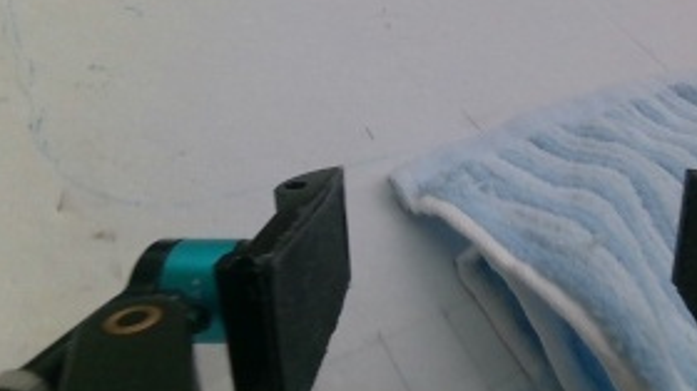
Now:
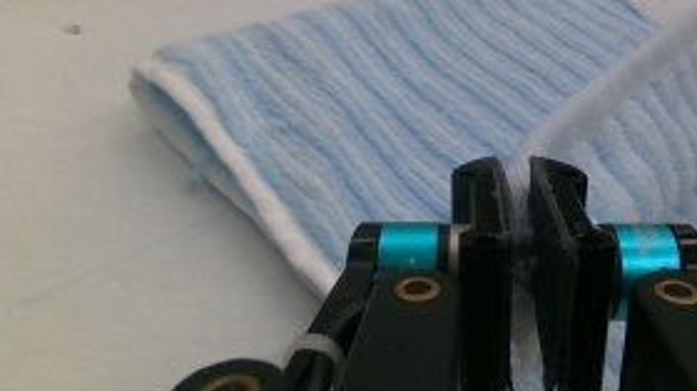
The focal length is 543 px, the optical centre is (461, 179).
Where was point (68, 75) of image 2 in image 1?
[257, 14]
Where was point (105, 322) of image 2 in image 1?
hidden
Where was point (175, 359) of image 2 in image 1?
hidden
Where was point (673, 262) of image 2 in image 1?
on the gripper
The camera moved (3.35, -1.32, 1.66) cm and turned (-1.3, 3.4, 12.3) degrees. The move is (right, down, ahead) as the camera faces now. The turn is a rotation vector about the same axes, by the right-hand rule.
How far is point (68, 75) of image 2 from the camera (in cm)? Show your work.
In image 1: (257, 14)
Lens distortion: small
Corrected for the turn = (257, 14) rotated by (1.3, -3.4, -12.3) degrees = (185, 48)
Parallax in x = 185 - 68 = 117 px
Pixels from centre = 185 - 461 = -276 px
Depth = (focal length * move right - pixels from centre * move ahead) / parallax = (543 * 3.35 - (-276) * 1.66) / 117 = (1819.05 - (-458.16)) / 117 = 2277.21 / 117 = 19.5 cm
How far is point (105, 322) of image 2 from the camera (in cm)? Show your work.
In image 1: hidden, so can't triangulate
Estimated depth: about 13.1 cm
